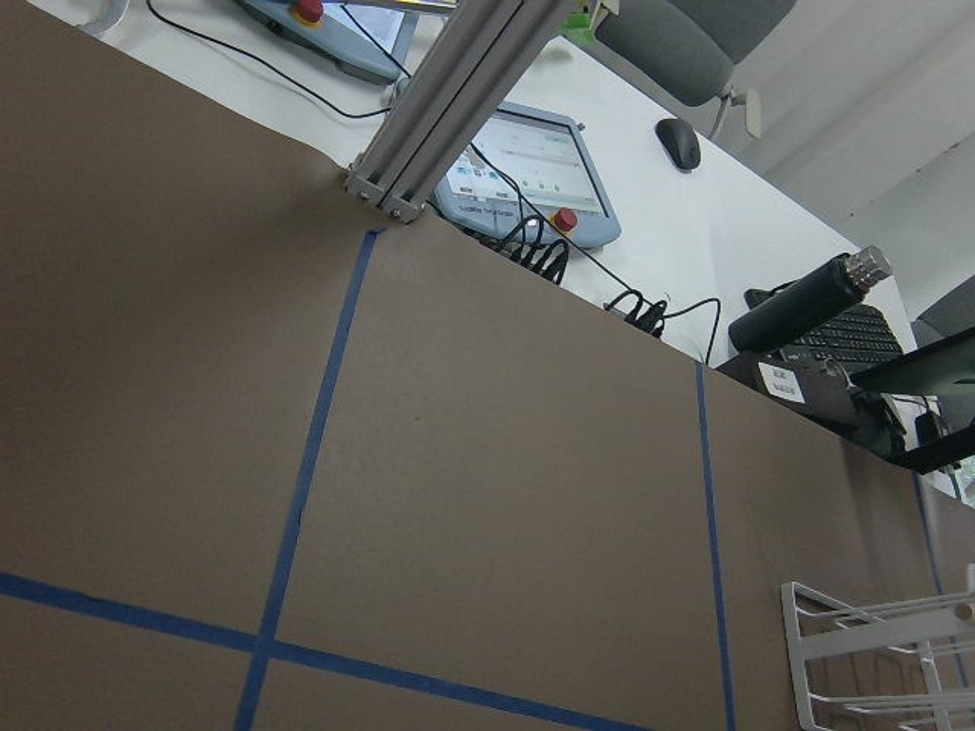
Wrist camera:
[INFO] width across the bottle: 6.7 cm.
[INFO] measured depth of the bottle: 93.6 cm.
